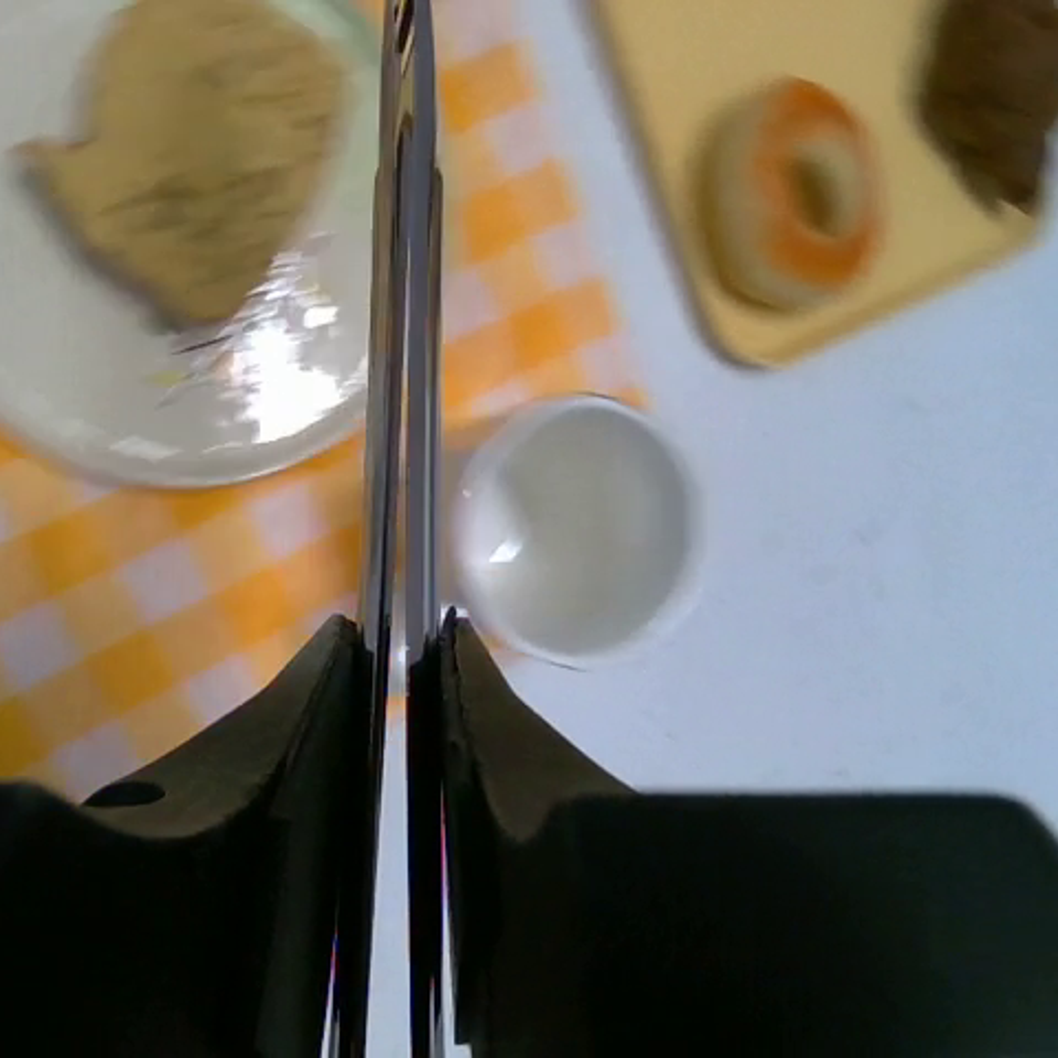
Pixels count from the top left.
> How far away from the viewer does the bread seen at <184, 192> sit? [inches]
11.6 in.
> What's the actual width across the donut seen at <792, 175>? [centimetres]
7.3 cm.
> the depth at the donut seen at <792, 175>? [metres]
0.365 m.
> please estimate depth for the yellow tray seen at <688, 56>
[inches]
15.1 in.
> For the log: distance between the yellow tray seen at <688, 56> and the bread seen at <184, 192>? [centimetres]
24.1 cm.
